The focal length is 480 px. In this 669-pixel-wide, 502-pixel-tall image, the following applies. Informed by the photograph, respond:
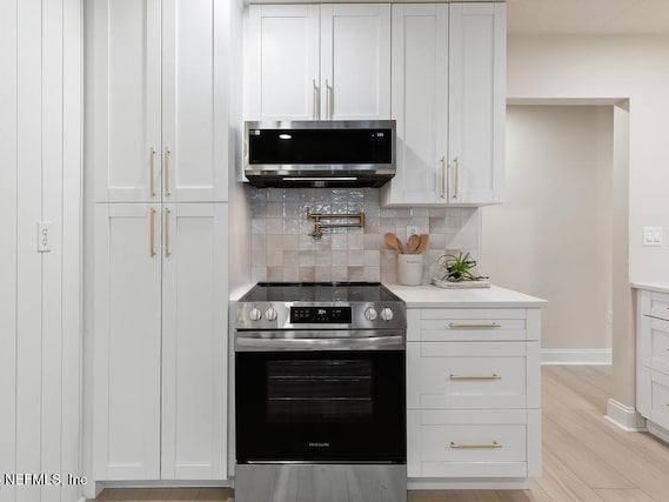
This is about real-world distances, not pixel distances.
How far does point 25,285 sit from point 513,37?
288cm

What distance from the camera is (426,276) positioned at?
2788 millimetres

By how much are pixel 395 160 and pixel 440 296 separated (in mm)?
662

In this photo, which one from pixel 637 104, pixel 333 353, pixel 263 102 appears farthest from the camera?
pixel 637 104

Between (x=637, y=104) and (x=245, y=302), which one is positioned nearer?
(x=245, y=302)

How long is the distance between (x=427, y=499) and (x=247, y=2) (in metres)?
2.52

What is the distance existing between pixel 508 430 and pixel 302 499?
929mm

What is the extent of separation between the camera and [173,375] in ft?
6.89

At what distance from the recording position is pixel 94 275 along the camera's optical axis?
6.87 ft

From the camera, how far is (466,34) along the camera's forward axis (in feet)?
7.92

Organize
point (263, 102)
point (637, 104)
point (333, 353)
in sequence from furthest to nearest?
point (637, 104) > point (263, 102) > point (333, 353)

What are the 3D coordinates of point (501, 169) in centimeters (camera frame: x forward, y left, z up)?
(243, -84, 41)

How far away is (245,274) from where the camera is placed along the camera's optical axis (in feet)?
8.49

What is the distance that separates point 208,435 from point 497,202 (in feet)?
5.85

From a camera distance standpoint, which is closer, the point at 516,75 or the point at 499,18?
the point at 499,18

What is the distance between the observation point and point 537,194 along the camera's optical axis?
4316 millimetres

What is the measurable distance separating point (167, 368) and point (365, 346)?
87cm

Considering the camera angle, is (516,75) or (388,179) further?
(516,75)

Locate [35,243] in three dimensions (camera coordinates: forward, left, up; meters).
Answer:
(1.70, 1.06, 0.03)

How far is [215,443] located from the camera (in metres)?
2.11

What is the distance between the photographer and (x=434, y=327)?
210 cm

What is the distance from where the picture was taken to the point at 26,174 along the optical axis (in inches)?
64.5

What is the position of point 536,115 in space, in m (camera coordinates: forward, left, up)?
(4.30, -1.80, 1.21)
